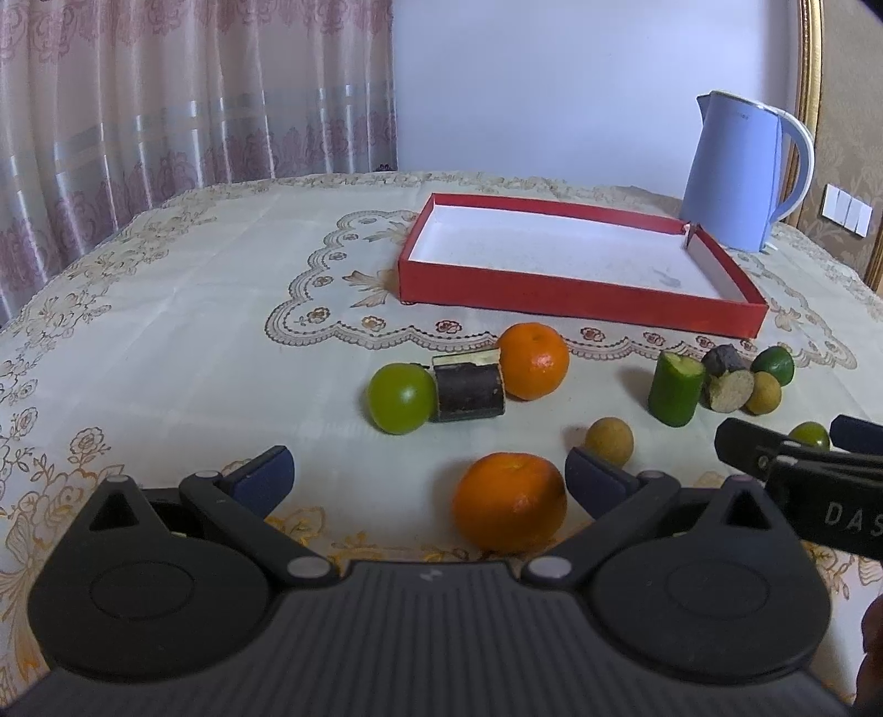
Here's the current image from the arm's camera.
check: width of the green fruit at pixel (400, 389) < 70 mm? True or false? true
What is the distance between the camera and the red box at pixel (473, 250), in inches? Maybe 15.0 in.
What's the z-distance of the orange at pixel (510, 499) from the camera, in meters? It's roughly 0.135 m from the lens.
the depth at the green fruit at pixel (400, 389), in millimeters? Estimated at 190 mm.
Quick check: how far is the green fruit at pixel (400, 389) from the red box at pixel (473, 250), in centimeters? Estimated: 22.9 cm.
